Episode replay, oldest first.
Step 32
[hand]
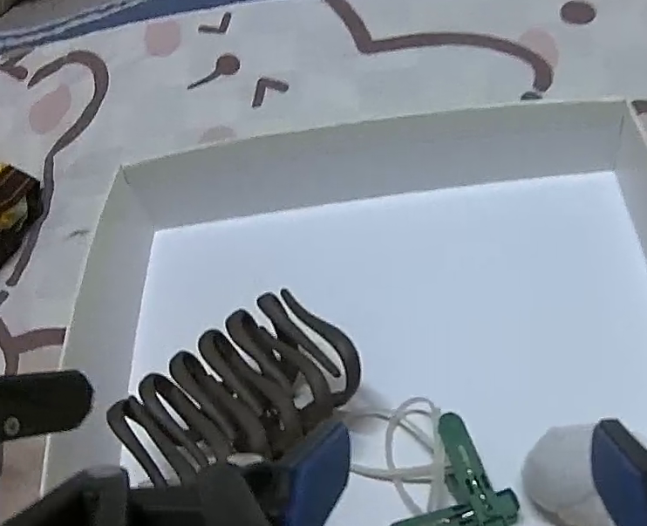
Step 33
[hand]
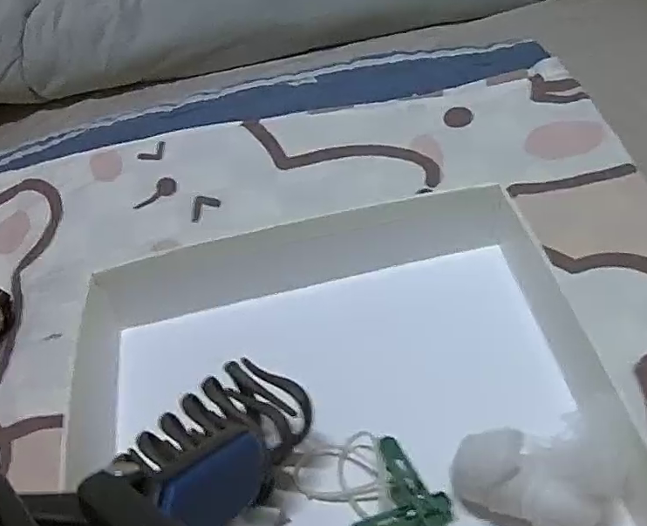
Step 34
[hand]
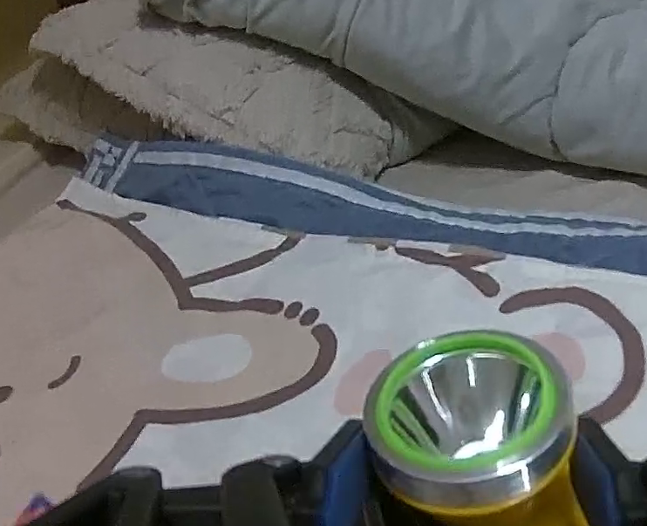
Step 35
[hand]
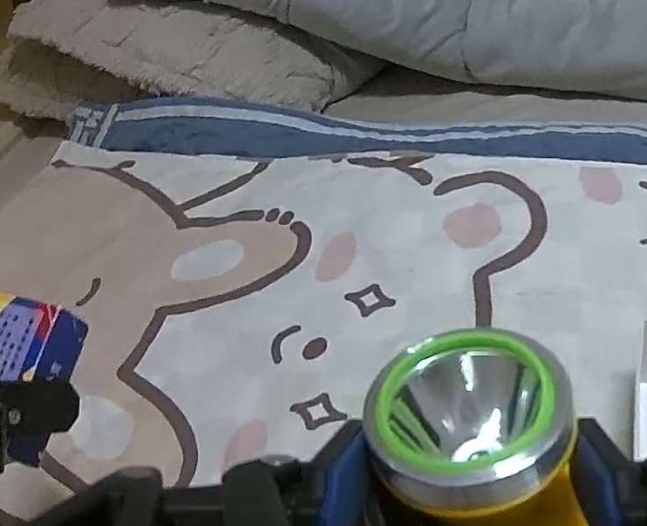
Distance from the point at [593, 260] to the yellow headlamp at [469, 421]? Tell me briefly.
Around 32.2 centimeters, point to point.
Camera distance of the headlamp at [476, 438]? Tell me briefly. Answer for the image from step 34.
Somewhere near 12.9 centimeters.
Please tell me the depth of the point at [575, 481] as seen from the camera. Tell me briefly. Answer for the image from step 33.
Roughly 26.7 centimeters.
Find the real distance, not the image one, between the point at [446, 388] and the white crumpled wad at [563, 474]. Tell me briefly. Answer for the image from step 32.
It's about 7.6 centimeters.
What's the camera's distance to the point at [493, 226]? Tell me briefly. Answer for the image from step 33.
41.1 centimeters or so.
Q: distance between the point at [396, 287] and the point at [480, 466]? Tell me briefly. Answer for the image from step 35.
I'd say 34.2 centimeters.
